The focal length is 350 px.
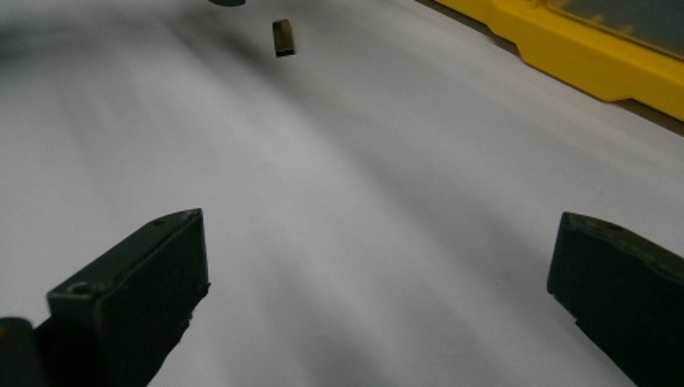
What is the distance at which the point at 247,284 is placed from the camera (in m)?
0.14

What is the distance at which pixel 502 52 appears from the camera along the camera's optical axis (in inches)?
8.32

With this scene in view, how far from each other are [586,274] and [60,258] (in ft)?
0.65

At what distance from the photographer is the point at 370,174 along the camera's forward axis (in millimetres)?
169

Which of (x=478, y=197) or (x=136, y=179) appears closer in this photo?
(x=478, y=197)

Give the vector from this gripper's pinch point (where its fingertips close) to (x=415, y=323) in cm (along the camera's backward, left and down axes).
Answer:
(-1.7, -1.9, 4.2)

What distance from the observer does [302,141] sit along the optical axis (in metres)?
0.18

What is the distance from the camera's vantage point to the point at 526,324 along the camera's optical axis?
0.13m

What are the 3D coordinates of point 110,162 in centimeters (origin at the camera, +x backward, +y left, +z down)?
(-18.8, 12.5, -1.7)

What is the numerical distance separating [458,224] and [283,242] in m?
0.08

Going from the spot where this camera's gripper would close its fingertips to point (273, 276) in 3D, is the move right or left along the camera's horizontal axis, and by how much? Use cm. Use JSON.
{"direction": "left", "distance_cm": 3.7}

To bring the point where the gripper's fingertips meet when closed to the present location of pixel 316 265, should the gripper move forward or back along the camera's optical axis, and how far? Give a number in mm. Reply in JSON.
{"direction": "forward", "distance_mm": 34}

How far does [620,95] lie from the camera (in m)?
0.17

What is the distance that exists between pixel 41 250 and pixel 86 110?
0.10 metres

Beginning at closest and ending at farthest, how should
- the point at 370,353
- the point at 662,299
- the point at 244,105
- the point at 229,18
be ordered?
the point at 662,299
the point at 370,353
the point at 244,105
the point at 229,18

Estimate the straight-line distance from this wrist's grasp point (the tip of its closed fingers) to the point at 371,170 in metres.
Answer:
0.06

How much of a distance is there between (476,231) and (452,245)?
0.01 m

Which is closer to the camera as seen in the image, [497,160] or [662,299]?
[662,299]

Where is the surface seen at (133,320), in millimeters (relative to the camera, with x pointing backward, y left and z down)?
(-61, 37, 22)

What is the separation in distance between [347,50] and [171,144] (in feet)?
0.40

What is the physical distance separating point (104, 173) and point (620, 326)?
216 millimetres

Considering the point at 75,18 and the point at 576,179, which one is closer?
the point at 576,179

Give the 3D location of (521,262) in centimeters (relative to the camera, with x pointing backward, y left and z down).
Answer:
(-13.9, -7.2, 2.8)

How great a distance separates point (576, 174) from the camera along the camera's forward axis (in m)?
0.16

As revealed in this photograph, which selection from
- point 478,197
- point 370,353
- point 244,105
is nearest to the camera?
point 370,353

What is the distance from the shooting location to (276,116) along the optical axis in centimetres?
19.7

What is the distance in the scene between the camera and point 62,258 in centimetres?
15.7
